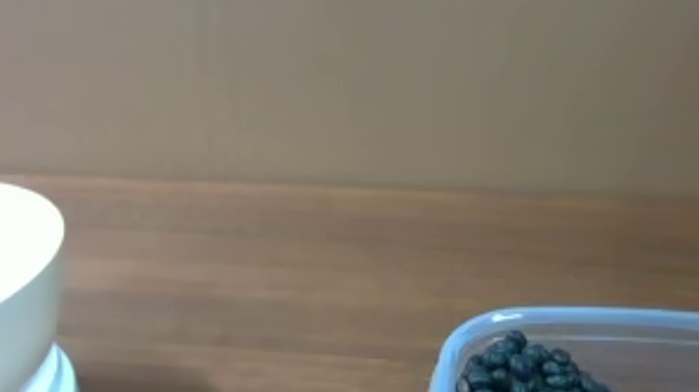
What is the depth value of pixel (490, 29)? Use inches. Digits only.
22.7

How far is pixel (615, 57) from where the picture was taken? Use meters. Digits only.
0.569

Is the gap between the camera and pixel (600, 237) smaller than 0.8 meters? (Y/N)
Y.

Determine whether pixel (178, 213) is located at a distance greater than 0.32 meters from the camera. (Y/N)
Y.

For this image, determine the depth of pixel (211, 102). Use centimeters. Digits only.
63.9

